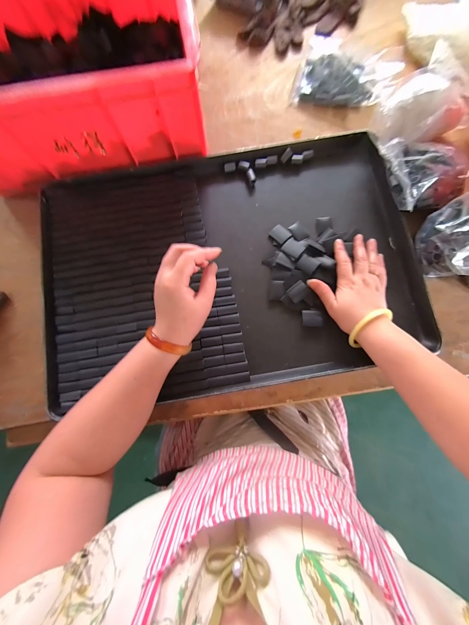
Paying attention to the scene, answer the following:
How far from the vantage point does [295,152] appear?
404mm

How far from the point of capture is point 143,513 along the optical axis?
256mm

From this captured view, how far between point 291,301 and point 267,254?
0.092 m

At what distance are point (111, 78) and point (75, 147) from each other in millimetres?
128

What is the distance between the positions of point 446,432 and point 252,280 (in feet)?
1.013

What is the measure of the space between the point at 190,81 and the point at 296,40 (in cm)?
34.9

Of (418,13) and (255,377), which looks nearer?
(255,377)

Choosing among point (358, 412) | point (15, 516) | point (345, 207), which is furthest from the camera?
point (358, 412)

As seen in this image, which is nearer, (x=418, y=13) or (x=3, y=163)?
(x=3, y=163)

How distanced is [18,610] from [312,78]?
76.8 centimetres

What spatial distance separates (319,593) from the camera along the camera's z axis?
170 mm

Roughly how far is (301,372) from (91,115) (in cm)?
47.3

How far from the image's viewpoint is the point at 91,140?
0.354 metres

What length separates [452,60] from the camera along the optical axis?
0.426 metres

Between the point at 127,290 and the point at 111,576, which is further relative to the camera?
the point at 127,290

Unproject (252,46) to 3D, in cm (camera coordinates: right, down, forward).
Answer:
(3.7, -54.0, 46.6)

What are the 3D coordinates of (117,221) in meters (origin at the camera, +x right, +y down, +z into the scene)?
(-0.191, -0.149, 0.374)

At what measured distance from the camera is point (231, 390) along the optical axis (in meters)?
0.341

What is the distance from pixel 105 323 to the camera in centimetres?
36.5

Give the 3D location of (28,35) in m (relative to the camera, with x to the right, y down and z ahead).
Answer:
(-0.376, -0.505, 0.418)

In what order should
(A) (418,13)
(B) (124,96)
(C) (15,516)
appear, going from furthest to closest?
(A) (418,13)
(B) (124,96)
(C) (15,516)

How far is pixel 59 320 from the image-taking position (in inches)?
14.45

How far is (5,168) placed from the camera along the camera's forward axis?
0.372 metres
